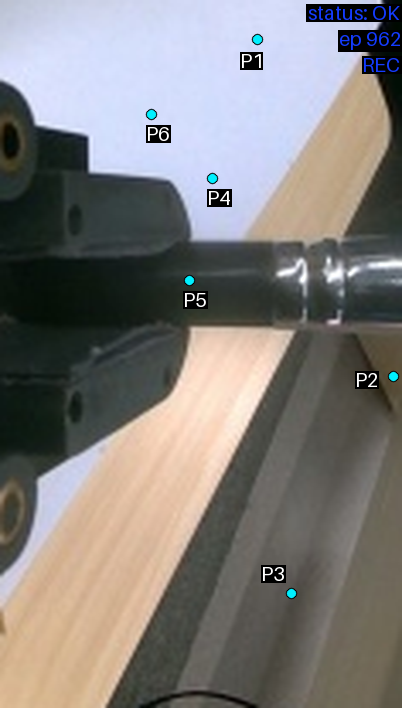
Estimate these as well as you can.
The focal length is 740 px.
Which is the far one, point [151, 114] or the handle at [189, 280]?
point [151, 114]
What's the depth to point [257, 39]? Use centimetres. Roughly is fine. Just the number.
38
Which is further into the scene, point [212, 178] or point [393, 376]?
point [393, 376]
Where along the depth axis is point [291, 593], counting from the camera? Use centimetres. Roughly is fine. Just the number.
177
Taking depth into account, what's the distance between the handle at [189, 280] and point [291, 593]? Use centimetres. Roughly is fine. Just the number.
177
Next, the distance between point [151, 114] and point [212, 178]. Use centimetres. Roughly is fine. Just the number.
5
